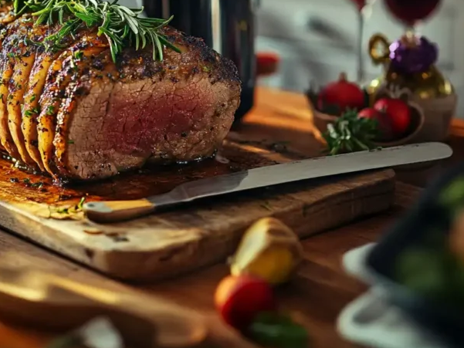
The vector from the rosemary sprig located at [63, 2] to the roast beef located at [82, 95] has a length of 10.7 centimetres.
The vector from the carving knife located at [266, 180] to the stainless steel pot located at [209, 9] has a length of 23.6 centimetres.
The z-distance from the camera to the rosemary sprig located at [63, 2] is 122.5 centimetres.
Of the stainless steel pot located at [209, 9] and the carving knife, the camera is closer to the carving knife.
